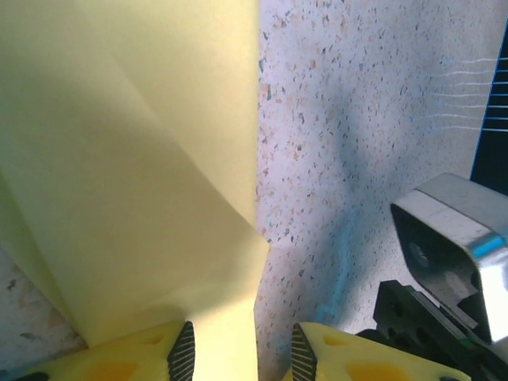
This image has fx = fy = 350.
The lateral correction needed for the paper seen at (132, 177) is to the left.
In the wrist view, the vertical jog that puts the tool tip in line with the paper seen at (132, 177) is 47 mm up.
